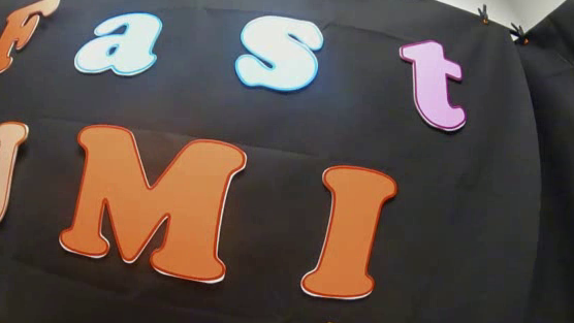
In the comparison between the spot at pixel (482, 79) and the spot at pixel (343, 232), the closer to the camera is the spot at pixel (343, 232).
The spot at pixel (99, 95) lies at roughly 63 cm from the camera.
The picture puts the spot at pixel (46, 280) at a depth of 53 cm.
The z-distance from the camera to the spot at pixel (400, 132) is 70 cm.
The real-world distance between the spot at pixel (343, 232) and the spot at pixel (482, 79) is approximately 64 cm.
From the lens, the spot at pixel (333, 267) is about 62 cm away.
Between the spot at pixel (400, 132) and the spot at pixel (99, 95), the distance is 66 cm.
